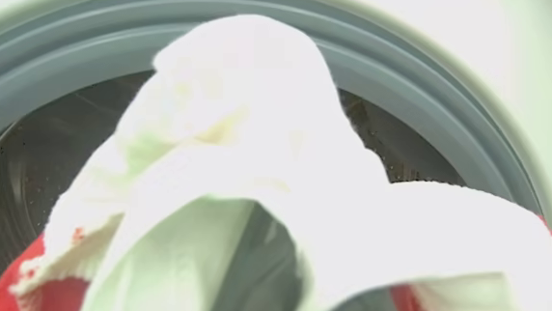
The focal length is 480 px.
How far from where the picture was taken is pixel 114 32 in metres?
0.155

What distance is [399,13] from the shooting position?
0.550 ft

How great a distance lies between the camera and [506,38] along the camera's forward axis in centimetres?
17.7

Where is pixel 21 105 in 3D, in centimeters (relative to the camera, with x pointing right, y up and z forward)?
(-8.2, 1.6, 15.7)

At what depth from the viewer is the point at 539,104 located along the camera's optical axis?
189mm

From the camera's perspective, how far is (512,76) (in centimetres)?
18.3

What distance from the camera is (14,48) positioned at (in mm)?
151

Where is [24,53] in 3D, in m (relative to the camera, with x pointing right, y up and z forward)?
(-0.080, 0.032, 0.152)

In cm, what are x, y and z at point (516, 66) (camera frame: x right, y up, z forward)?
(9.8, 3.6, 18.2)

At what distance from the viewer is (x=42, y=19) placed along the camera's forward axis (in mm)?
150

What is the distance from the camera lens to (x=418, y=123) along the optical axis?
0.182 m

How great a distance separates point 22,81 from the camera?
0.154 m
